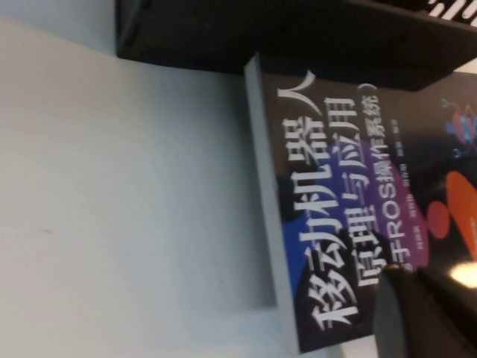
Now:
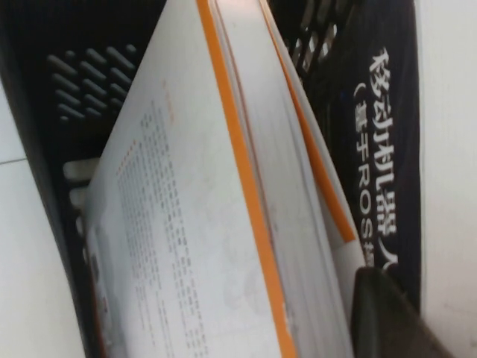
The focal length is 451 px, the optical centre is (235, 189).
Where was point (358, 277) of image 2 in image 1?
on the gripper
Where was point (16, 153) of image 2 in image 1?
out of view
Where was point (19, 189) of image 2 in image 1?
out of view
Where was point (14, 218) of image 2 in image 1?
out of view
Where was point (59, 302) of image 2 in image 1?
out of view
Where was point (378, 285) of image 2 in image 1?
on the gripper
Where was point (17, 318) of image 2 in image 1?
out of view
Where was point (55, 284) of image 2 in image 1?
out of view
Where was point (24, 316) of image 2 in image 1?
out of view
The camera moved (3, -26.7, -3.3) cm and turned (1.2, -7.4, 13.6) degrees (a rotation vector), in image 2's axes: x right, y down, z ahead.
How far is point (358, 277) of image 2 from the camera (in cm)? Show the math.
Same point in image 1: it moves with the camera, so can't triangulate
Depth by eye ~ 10.8 cm
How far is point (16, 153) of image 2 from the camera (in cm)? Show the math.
Same point in image 1: out of view, so can't triangulate
Depth by eye ~ 39.1 cm
